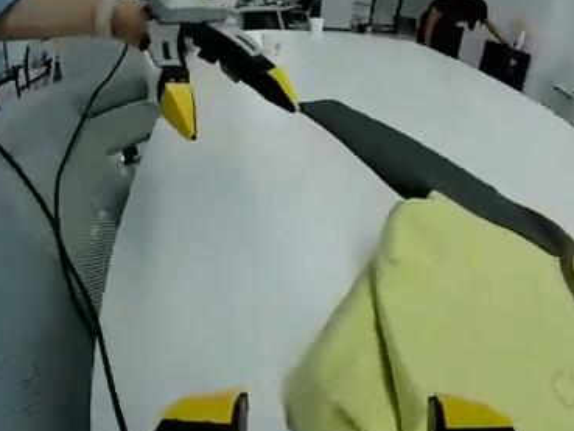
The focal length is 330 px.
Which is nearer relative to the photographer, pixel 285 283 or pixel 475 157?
pixel 285 283

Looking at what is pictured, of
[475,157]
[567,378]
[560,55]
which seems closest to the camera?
[567,378]

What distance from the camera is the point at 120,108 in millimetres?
1533

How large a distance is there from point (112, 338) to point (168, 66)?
0.214 meters

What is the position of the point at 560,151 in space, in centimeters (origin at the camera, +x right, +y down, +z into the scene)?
(60.2, -16.3, 54.0)

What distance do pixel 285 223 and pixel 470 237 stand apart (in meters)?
0.170

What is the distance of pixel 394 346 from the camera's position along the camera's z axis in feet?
0.549

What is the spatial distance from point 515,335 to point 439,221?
111 millimetres

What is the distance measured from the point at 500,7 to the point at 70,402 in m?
3.248

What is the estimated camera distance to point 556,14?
4.953 ft

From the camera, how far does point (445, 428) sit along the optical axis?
0.233 feet

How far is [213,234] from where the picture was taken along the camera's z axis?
0.288 meters

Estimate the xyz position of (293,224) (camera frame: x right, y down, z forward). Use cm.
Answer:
(0.6, 0.9, 30.2)

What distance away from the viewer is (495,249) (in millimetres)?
265

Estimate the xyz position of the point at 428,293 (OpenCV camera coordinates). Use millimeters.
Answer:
(94, 52, 201)

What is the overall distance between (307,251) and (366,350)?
0.387 feet

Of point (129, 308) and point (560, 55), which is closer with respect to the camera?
point (129, 308)

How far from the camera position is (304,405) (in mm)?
159

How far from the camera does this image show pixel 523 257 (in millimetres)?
263

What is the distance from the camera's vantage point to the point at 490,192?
36.0cm

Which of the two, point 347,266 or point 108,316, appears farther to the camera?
point 347,266

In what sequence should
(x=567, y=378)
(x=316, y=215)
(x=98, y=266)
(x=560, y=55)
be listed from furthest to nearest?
(x=560, y=55) → (x=316, y=215) → (x=98, y=266) → (x=567, y=378)

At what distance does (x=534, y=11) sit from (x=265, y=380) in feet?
9.621
